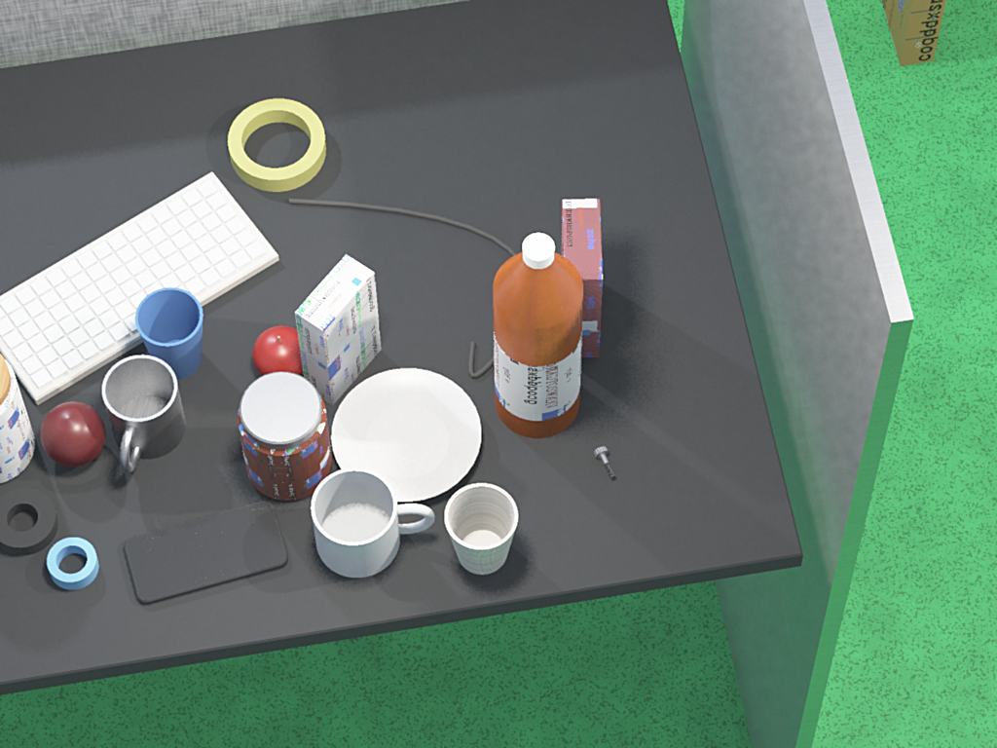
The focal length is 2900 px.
Out of the bolt at pixel (602, 456) and pixel (585, 737), which is closer in?
bolt at pixel (602, 456)

How much distance separates the camera from the mug at pixel (143, 409) in m? Just the number.
3.02

What distance is pixel (196, 672) from the camera at in m? Just the number.
3.80

How far into the scene is pixel (576, 407), counting from the camera in m? Just the number.
3.00

Depth of pixel (398, 500) from the viewer in m? Just the number.
2.95

Find out if pixel (753, 26) is farther than 6 m from the camera
Answer yes or no.
no

What's the z-distance of pixel (1, 318) from the camera in m? Just the number.
3.06

